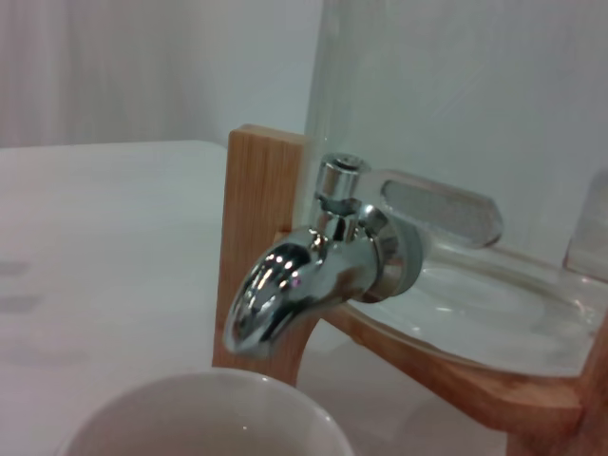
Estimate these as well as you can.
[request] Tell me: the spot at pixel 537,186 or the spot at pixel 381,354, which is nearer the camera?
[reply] the spot at pixel 537,186
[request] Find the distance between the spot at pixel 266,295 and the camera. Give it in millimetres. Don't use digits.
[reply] one hundred fifty-eight millimetres
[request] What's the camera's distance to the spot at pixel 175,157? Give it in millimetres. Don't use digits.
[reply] six hundred forty-three millimetres
